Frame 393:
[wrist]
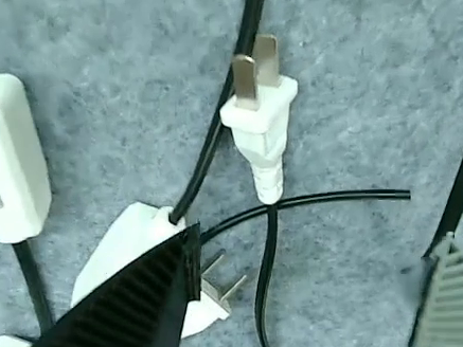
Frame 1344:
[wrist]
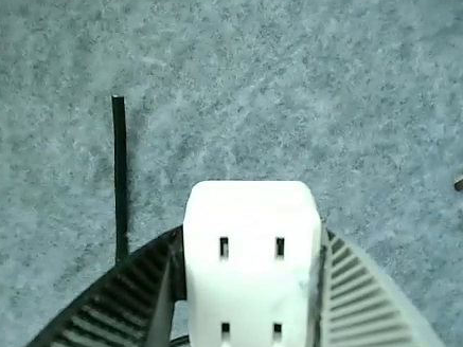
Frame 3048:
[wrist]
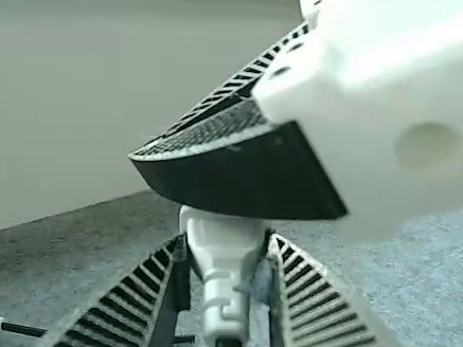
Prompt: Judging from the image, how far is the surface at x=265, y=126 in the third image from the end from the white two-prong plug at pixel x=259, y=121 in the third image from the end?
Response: 2 millimetres.

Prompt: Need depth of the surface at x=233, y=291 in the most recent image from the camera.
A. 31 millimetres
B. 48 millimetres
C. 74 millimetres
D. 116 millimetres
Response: D

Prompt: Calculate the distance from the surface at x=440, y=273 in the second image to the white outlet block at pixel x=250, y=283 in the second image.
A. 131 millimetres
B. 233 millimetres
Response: A

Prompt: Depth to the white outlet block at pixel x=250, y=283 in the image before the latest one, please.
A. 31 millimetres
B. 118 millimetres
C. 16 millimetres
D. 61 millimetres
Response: B

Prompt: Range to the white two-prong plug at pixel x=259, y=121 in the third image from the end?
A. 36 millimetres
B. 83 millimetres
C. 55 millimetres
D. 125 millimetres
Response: D

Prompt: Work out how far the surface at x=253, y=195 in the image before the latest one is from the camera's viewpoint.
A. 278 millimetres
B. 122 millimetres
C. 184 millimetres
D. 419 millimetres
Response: B

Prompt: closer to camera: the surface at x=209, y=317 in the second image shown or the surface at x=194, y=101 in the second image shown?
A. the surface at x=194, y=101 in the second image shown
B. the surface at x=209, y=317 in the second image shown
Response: B

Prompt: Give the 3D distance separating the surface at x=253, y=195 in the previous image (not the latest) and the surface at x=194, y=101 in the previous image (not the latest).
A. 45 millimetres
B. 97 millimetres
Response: B

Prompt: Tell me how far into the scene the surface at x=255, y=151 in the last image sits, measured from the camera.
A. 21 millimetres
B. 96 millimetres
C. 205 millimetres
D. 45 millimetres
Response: B

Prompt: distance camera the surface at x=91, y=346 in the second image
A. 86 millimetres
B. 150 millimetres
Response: A

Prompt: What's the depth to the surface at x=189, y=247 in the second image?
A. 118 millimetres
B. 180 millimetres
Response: A

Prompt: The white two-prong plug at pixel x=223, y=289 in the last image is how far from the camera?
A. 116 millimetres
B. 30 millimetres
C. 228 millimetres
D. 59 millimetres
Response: A

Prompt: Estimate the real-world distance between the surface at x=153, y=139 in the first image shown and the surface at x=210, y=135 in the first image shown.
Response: 18 millimetres.

